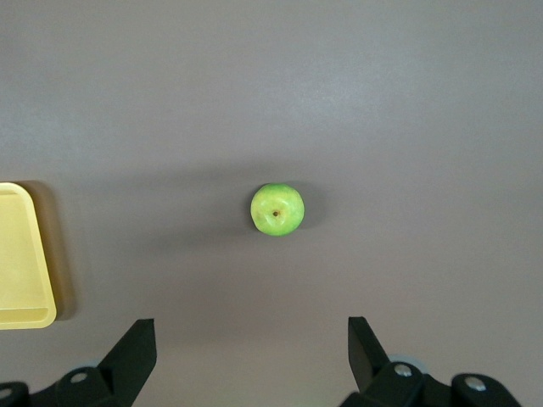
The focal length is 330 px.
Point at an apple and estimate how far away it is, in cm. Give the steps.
Location: (277, 208)
Edge pixels: (250, 209), (304, 209)
Size in pixels = 304 − 250 = 54 px
True size ≈ 8.0 cm
Distance = focal length × true size / size in pixels = 330 × 8.0 / 54 = 48.9 cm
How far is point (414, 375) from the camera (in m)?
0.10
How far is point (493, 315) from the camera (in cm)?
58.3
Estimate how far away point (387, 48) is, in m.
0.49
